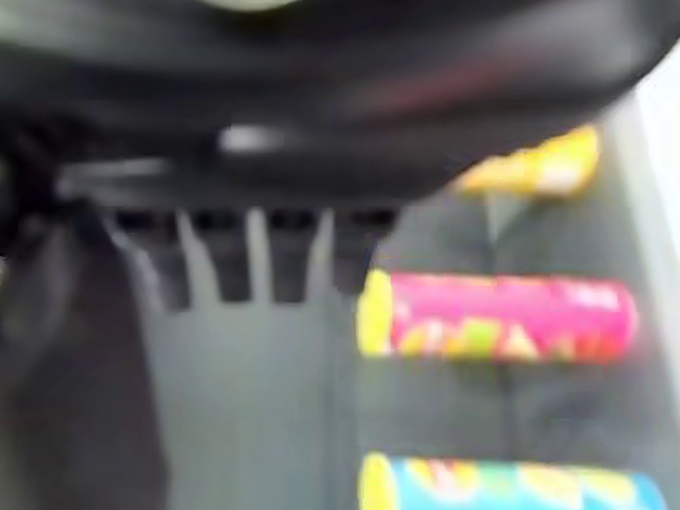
Input: Figure out whether the point at (336, 456) or the point at (39, 19) is nearer the camera. Answer in a sentence.
Output: Of the point at (39, 19) and the point at (336, 456), the one in front from the camera's view is the point at (39, 19).
Input: How far into the scene is the point at (446, 386), counting from the camera? Measure in inches. Tell me briefly.
Output: The point at (446, 386) sits 21.6 inches from the camera.
Input: Can you tell how far the point at (637, 427) is from the camera? Measure in inches. Answer in a sentence.
Output: The point at (637, 427) has a depth from the camera of 15.9 inches.
Input: I'd like the distance from the camera to the point at (70, 35). Measure in inches. Tell me briefly.
Output: The depth at the point at (70, 35) is 1.6 inches.
Input: Find the depth of the point at (87, 248). Measure in inches. Answer in a sentence.
Output: From the lens, the point at (87, 248) is about 2.5 inches away.
Input: What distance is the point at (157, 103) from the camera at? Measure in inches. Tell me briefly.
Output: The point at (157, 103) sits 1.9 inches from the camera.
